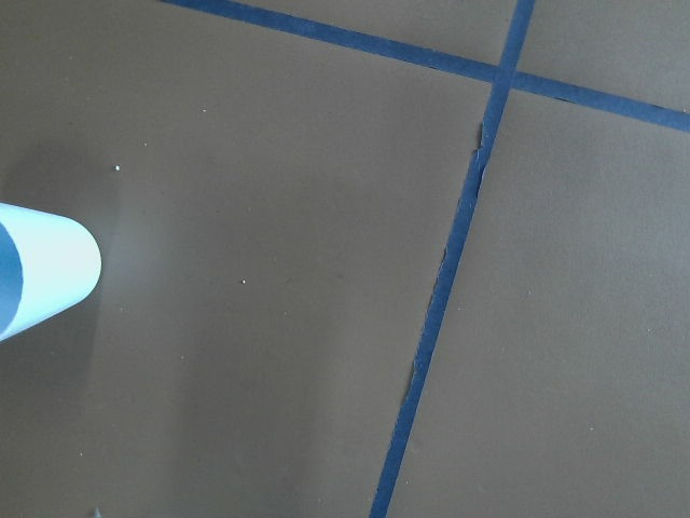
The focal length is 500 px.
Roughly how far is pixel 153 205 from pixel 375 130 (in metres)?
0.144

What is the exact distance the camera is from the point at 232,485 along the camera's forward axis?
0.318m

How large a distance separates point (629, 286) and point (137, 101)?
315 millimetres

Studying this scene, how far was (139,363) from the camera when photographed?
0.316 metres

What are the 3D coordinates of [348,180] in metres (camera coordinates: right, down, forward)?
(0.002, -0.046, 0.299)

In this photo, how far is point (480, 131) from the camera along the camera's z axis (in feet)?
0.959

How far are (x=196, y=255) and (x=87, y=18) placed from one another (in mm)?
158

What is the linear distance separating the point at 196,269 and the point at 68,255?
0.231 feet

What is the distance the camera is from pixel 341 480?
31.3 centimetres

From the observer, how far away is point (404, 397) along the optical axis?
30.7cm

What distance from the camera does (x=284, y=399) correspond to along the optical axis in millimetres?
311

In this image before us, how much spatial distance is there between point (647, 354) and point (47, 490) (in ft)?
1.274

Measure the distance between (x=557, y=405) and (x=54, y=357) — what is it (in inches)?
12.48

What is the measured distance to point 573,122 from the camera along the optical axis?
28.8 centimetres

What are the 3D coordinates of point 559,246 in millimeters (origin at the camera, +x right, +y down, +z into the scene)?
(126, -6, 294)

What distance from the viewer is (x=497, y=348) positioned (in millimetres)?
301

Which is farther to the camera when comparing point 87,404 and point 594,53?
point 87,404

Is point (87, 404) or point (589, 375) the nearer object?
point (589, 375)

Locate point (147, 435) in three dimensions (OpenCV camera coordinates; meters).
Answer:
(-0.127, 0.114, 0.319)

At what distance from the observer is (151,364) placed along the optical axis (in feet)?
1.034
